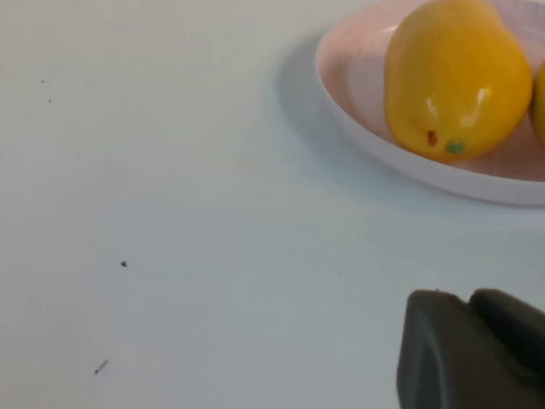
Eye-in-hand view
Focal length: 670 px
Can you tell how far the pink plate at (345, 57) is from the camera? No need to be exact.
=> 40 cm.
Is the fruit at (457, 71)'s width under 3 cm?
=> No.
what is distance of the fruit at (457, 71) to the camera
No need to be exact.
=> 30 cm.
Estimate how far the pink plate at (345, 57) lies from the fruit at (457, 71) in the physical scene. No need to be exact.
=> 11 cm.
